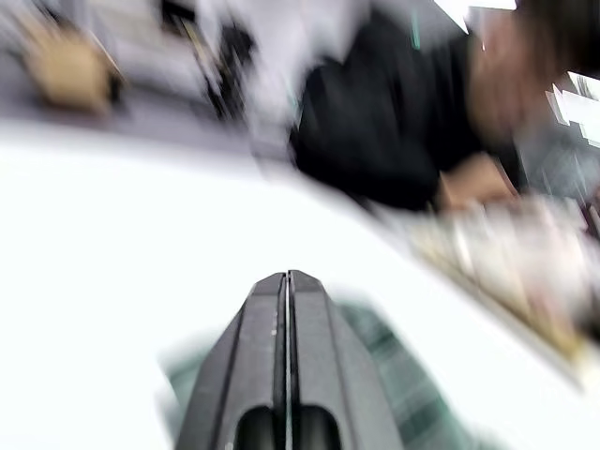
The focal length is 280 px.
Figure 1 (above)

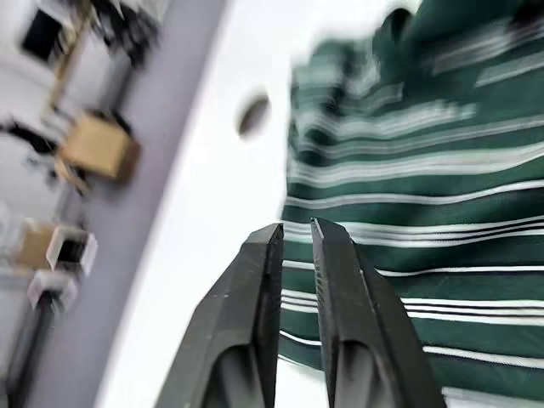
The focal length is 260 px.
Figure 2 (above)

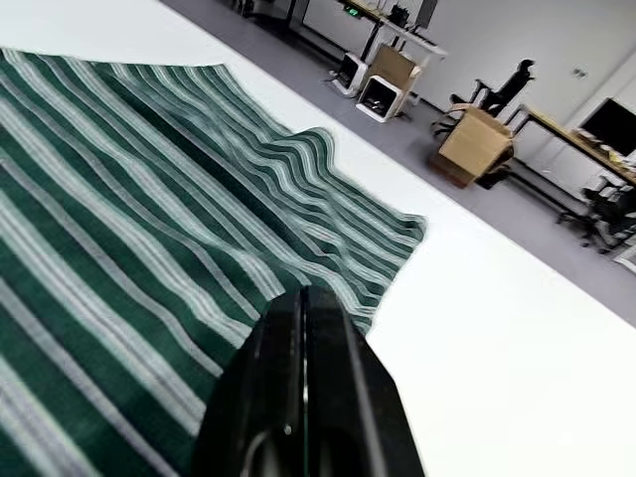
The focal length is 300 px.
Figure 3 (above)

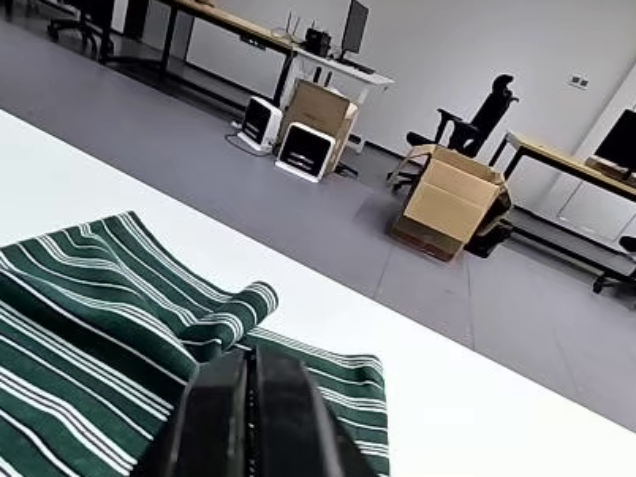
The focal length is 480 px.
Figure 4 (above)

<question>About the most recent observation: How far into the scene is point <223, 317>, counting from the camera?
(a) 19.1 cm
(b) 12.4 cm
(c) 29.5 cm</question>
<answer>(c)</answer>
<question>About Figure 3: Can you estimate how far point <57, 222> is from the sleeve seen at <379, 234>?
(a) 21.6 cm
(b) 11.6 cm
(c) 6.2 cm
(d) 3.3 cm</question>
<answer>(a)</answer>
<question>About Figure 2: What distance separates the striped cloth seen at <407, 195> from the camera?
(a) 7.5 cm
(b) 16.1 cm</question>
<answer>(b)</answer>
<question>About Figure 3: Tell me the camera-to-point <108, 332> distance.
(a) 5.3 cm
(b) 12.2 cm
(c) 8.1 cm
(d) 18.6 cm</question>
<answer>(b)</answer>
